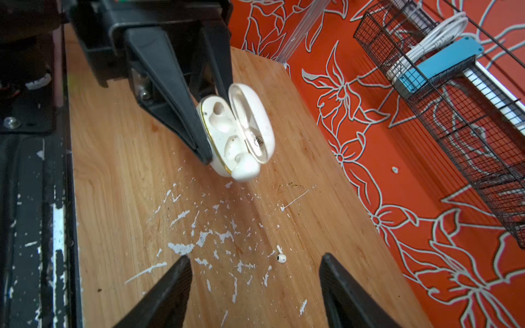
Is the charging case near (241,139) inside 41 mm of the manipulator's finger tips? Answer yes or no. No.
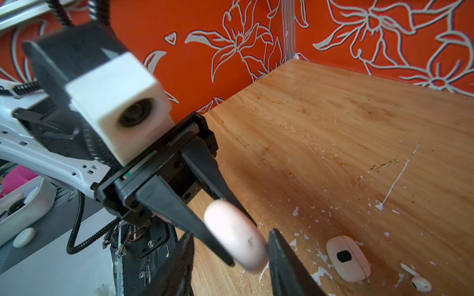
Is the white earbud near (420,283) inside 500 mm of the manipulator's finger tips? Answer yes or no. Yes.
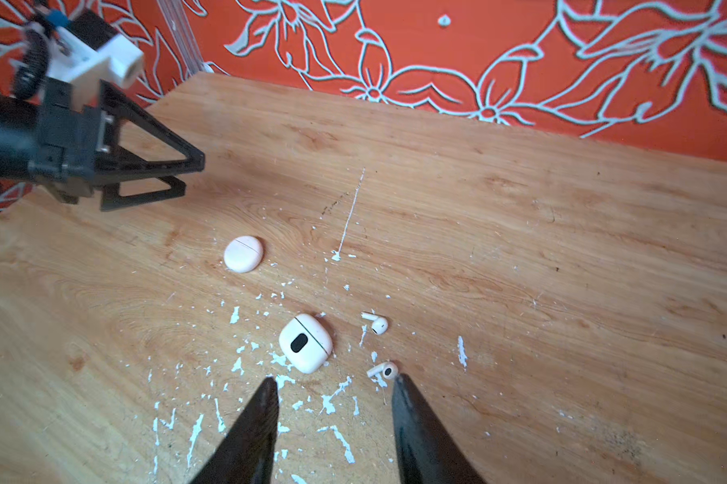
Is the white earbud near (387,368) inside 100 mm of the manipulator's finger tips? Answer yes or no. No.
